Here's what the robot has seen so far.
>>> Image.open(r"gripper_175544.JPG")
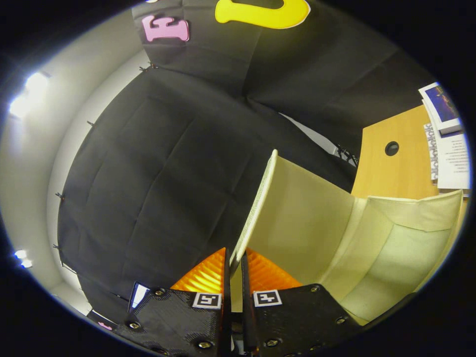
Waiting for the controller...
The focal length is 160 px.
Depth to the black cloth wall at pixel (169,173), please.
Somewhere near 0.735 meters.
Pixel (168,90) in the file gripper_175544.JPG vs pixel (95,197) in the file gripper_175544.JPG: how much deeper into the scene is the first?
0.126 meters, approximately.
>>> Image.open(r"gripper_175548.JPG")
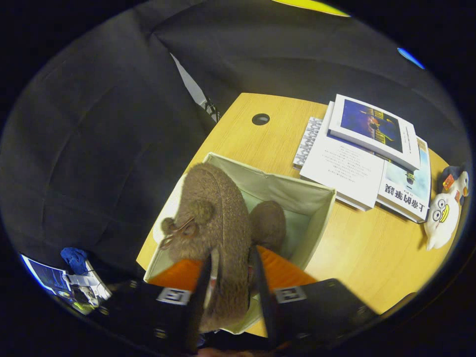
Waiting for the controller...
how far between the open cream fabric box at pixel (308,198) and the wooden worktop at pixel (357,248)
approx 0.206 meters
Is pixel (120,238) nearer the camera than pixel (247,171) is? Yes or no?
no
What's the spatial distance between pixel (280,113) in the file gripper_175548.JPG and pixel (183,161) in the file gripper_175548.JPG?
Just about 0.646 meters.
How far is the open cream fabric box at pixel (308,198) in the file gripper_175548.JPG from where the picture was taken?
Approximately 0.228 meters.
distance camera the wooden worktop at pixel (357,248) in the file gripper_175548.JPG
Looks like 0.249 meters.
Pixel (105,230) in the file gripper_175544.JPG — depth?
The depth is 0.653 meters.
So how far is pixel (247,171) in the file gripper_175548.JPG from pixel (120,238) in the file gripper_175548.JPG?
Close to 0.927 meters.
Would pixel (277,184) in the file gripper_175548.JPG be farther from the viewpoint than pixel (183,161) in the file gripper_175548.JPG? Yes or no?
no
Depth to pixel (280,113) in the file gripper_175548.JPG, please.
It's about 0.471 meters away.
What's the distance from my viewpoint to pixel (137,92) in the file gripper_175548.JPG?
About 0.496 meters from the camera.
